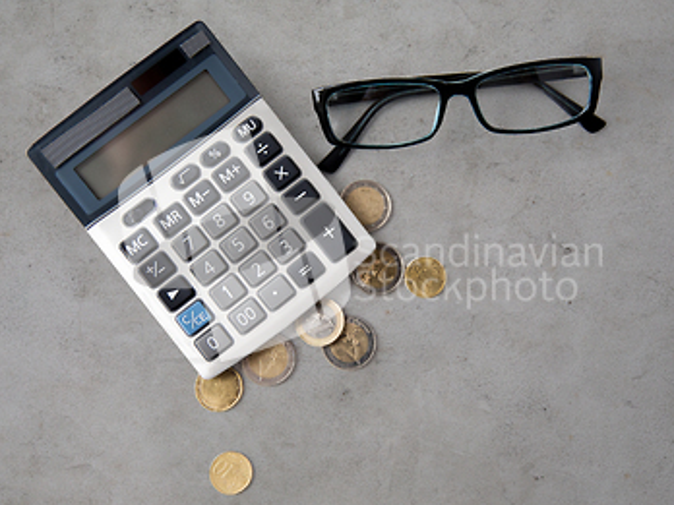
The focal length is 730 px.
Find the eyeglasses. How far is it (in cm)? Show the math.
Position in the image: (432, 93)
Endpoints: (320, 120), (599, 86)
Size in pixels = √((599 - 320)² + (120 - 86)²) = 281 px
Actual size ≈ 14.4 cm
Distance from the camera = focal length · actual size / size in pixels = 730 · 14.4 / 281 = 37.4 cm
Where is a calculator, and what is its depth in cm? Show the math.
Position in the image: (204, 200)
Endpoints: (111, 84), (293, 320)
Size in pixels = √((293 - 111)² + (320 - 84)²) = 298 px
Actual size ≈ 14.0 cm
Distance from the camera = focal length · actual size / size in pixels = 730 · 14.0 / 298 = 34.3 cm
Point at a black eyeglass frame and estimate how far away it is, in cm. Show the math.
Position in the image: (467, 91)
Endpoints: (320, 122), (599, 88)
Size in pixels = √((599 - 320)² + (122 - 88)²) = 281 px
Actual size ≈ 13.6 cm
Distance from the camera = focal length · actual size / size in pixels = 730 · 13.6 / 281 = 35.3 cm
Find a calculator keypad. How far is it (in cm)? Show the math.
Position in the image: (233, 237)
Endpoints: (169, 312), (295, 151)
Size in pixels = √((295 - 169)² + (312 - 151)²) = 204 px
Actual size ≈ 9.6 cm
Distance from the camera = focal length · actual size / size in pixels = 730 · 9.6 / 204 = 34.4 cm
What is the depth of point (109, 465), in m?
0.37
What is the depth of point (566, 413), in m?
0.37
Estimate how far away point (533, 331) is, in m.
0.37
